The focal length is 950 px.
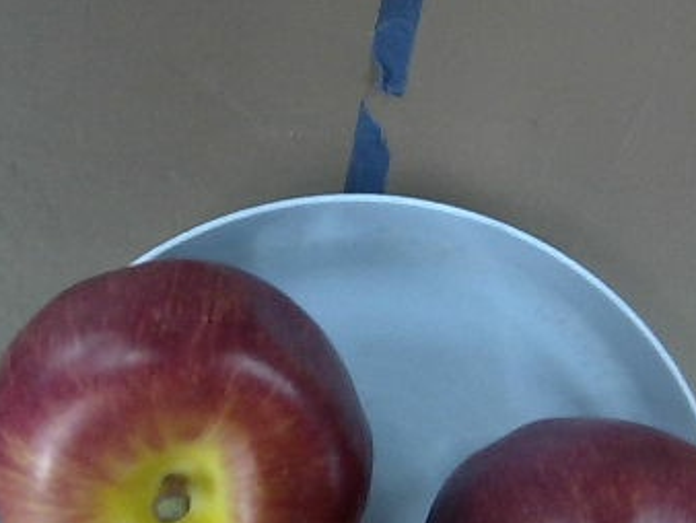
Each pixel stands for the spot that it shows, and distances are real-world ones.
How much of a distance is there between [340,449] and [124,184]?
0.310 feet

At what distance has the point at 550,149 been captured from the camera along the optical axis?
0.237m

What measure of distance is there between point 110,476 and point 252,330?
0.036m

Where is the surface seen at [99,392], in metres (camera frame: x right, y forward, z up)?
(-0.044, 0.169, -0.023)

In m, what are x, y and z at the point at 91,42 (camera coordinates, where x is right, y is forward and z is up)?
(-0.062, 0.229, 0.053)

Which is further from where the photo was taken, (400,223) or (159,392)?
(400,223)

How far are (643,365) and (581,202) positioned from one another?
43 millimetres

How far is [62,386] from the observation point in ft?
0.556

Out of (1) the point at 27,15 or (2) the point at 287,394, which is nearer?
(2) the point at 287,394

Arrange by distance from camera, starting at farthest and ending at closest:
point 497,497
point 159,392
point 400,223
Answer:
point 400,223, point 497,497, point 159,392

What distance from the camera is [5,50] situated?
0.228 metres

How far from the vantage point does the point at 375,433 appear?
0.783 ft

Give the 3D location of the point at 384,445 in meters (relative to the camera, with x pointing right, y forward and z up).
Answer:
(0.009, 0.239, -0.046)

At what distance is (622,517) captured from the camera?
17.8 centimetres

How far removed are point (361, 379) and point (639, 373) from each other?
0.067 meters

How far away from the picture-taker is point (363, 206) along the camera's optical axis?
0.716 feet

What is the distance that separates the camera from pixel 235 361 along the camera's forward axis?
0.170 metres

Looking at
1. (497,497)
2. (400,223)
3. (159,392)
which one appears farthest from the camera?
(400,223)

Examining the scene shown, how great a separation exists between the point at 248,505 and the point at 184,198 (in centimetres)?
9.0

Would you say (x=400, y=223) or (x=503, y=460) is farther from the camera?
(x=400, y=223)

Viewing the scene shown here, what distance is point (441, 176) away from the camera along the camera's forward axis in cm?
23.6

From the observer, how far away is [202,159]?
233 mm

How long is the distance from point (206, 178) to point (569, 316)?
9.5 centimetres
